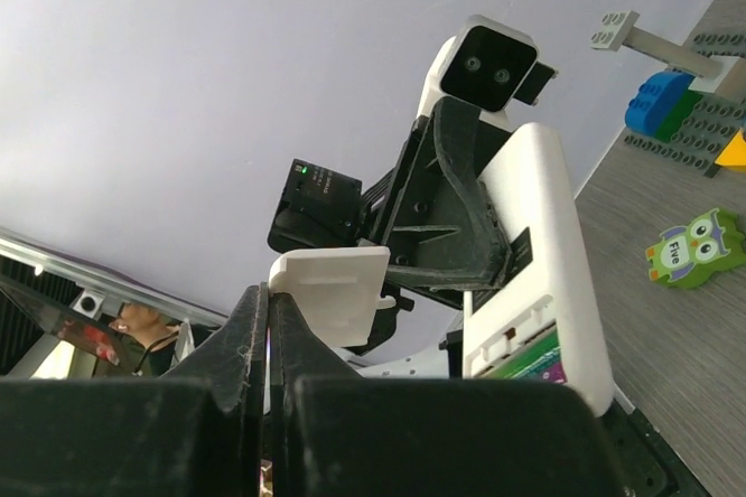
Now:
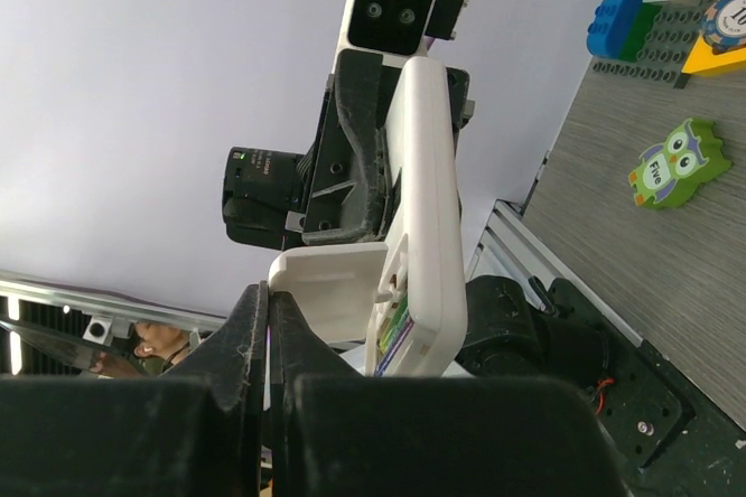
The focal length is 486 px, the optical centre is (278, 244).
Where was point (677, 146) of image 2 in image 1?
[700, 231]
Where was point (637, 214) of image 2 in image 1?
[647, 287]
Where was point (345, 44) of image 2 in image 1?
[435, 89]
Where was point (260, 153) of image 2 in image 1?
[321, 171]
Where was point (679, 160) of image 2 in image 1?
[700, 246]
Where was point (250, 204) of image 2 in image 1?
[304, 219]
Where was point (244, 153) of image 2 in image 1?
[306, 168]
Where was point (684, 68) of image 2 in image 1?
[718, 160]
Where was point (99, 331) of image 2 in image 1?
[89, 306]
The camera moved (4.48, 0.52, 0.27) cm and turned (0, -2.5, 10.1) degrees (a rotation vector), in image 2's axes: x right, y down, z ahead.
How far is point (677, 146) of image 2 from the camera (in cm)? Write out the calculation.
Same point in image 1: (700, 231)
Lens distortion: small
Without the rotation = (700, 231) rotated by (0, 2.5, -10.1) degrees = (729, 152)
Disparity in x = 729 − 677 = 52 px
Pixels from centre = 729 − 278 = 451 px
Depth = (focal length × move right − pixels from centre × move ahead) / disparity = (486 × 4.48 − 451 × 0.27) / 52 = (2177.28 − 121.77) / 52 = 2055.51 / 52 = 39.5 cm
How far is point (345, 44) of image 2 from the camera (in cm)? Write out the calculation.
Same point in image 1: (435, 89)
Lens distortion: small
Without the rotation = (435, 89) rotated by (0, 2.5, -10.1) degrees = (428, 59)
Disparity in x = 428 − 345 = 83 px
Pixels from centre = 428 − 278 = 150 px
Depth = (focal length × move right − pixels from centre × move ahead) / disparity = (486 × 4.48 − 150 × 0.27) / 83 = (2177.28 − 40.5) / 83 = 2136.78 / 83 = 25.7 cm
